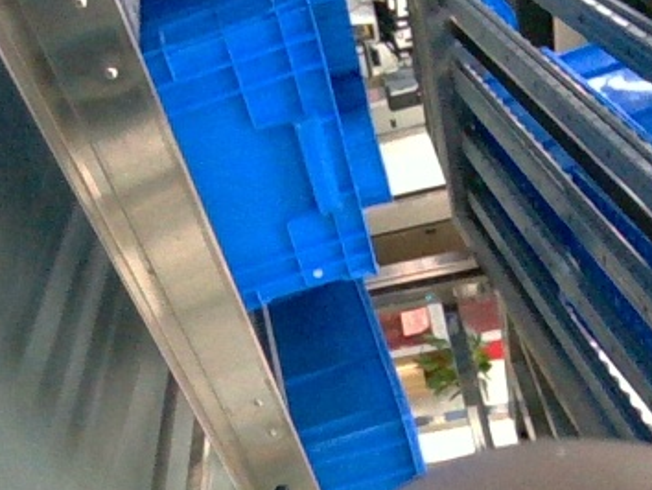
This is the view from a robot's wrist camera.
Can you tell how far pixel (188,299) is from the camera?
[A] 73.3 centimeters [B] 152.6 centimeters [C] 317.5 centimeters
A

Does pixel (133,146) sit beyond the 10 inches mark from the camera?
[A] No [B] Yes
B

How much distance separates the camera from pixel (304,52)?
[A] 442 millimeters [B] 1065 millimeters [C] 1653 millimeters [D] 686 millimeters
D

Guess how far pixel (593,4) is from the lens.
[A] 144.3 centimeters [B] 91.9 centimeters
B

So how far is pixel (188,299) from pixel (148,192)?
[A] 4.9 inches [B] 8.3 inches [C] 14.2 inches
A

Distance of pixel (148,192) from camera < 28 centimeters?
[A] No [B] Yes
A

